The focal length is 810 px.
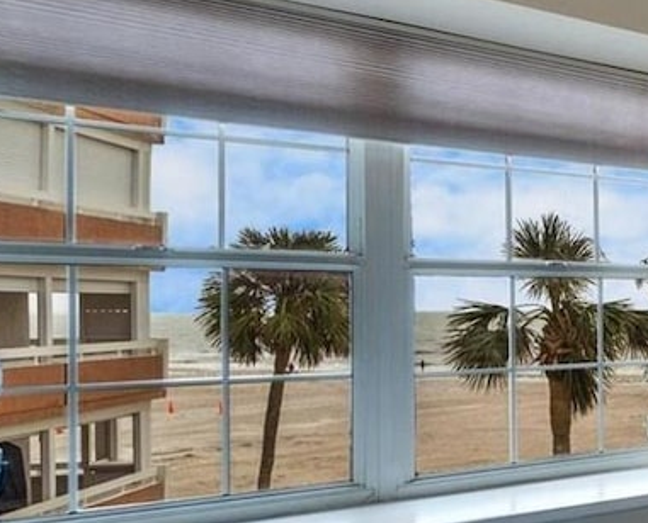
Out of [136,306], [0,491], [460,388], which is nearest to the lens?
[0,491]

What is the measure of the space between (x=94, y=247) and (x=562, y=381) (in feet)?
4.97

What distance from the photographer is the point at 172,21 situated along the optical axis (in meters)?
1.93

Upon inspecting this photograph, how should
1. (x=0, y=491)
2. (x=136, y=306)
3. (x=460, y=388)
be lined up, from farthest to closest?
(x=460, y=388) > (x=136, y=306) > (x=0, y=491)

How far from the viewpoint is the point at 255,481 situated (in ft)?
7.01

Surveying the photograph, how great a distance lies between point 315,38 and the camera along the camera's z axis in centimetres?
211

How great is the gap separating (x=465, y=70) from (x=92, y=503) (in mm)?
1523

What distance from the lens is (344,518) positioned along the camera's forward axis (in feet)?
6.90

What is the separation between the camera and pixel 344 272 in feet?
7.35

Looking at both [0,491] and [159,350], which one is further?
[159,350]

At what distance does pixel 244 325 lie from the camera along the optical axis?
213cm

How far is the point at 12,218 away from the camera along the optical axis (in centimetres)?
186

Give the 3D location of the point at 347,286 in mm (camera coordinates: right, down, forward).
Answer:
(66, 68, 2249)

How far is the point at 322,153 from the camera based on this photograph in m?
2.24

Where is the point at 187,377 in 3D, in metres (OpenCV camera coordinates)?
(-0.34, 0.29, 2.06)

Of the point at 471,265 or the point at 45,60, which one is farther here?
the point at 471,265

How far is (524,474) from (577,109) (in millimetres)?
1146

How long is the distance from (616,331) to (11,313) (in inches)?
74.0

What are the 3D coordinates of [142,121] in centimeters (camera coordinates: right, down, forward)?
(-46, -35, 203)

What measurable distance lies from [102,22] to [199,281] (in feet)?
2.18

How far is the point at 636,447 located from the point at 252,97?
175 centimetres

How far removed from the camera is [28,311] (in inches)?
74.5

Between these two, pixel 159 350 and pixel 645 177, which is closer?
pixel 159 350
